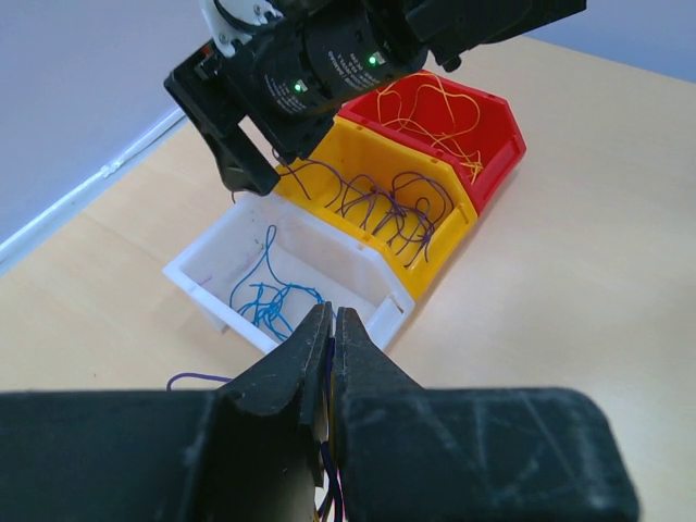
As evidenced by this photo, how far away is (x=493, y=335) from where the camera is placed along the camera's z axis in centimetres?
39.5

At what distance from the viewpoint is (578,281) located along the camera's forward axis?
422mm

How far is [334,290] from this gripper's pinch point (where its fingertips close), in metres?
0.278

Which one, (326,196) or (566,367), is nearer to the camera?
(566,367)

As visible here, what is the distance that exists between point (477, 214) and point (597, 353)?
0.170 meters

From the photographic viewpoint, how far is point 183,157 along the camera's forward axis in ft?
1.778

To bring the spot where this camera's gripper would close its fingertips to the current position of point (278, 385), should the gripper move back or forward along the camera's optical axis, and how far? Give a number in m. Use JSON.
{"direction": "back", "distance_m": 0.070}

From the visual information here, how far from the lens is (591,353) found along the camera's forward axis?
1.252 ft

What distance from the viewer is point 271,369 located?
0.293 feet

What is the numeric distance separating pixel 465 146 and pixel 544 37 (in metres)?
0.305

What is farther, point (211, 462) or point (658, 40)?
point (658, 40)

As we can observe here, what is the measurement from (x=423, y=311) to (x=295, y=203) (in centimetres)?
15.9

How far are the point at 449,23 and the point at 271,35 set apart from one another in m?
0.113

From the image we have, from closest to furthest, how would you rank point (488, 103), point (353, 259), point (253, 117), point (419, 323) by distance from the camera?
1. point (253, 117)
2. point (353, 259)
3. point (419, 323)
4. point (488, 103)

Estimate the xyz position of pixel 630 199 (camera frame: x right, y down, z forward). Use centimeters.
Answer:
(31.4, -7.6, 47.4)

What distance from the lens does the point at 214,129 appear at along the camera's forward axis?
0.925 feet

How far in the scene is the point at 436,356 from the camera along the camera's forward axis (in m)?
0.387

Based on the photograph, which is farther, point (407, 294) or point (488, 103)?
point (488, 103)

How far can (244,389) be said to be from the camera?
0.076 meters

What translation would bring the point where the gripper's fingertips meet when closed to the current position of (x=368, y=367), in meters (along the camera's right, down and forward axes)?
(0.009, 0.005, -0.060)

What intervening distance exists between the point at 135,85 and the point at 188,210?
18.7 cm

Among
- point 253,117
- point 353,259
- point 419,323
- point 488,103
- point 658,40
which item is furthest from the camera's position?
point 658,40

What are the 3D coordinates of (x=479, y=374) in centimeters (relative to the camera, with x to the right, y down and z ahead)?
(11.3, 9.5, 37.6)

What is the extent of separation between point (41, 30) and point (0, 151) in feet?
0.425

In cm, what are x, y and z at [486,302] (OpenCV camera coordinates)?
(13.2, 3.5, 41.3)

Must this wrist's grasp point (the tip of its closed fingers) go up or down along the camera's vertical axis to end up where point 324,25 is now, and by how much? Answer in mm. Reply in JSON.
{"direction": "up", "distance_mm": 143}

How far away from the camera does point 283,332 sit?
1.321ft
